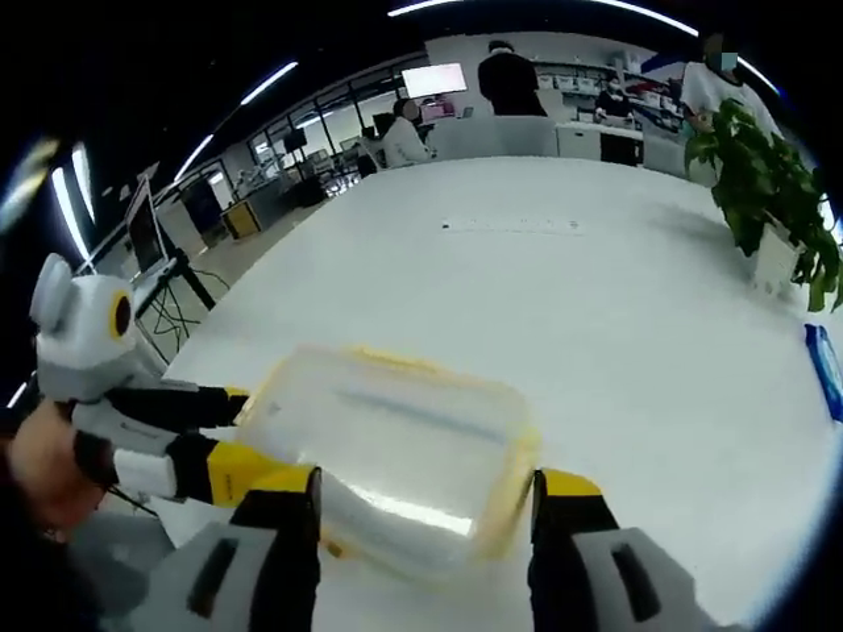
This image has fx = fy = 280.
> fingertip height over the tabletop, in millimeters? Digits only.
63
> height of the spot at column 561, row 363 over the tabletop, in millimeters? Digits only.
0
